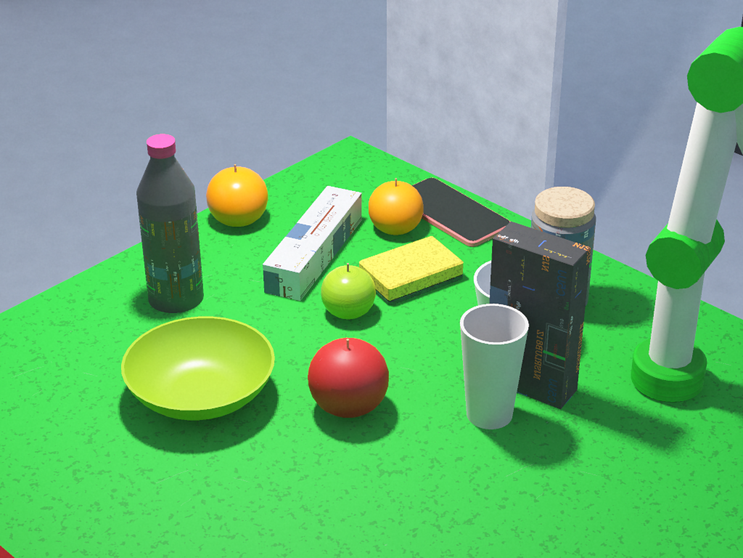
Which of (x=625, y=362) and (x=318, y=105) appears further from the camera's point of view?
(x=318, y=105)

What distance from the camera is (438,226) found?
5.856 feet

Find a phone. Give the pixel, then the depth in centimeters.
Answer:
(458, 213), 180.1 centimeters

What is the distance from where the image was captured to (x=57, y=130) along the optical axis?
3887 mm

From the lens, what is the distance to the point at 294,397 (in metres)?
1.523

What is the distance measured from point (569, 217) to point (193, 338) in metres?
0.422

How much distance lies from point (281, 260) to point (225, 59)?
2.661 metres

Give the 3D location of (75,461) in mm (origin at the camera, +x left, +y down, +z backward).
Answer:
(291, 179, -1444)

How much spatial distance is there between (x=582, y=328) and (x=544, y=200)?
0.172 meters

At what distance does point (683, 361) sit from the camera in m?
1.502

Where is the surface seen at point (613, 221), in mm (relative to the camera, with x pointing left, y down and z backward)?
(-578, -138, -3506)

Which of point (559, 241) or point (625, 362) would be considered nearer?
point (559, 241)

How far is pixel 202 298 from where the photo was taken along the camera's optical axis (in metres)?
1.668

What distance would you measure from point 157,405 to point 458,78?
5.910 feet

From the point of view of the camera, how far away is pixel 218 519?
54.15 inches

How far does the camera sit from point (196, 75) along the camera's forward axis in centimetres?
414.4

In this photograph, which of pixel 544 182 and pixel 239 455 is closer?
pixel 239 455

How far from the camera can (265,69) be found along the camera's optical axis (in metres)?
4.176
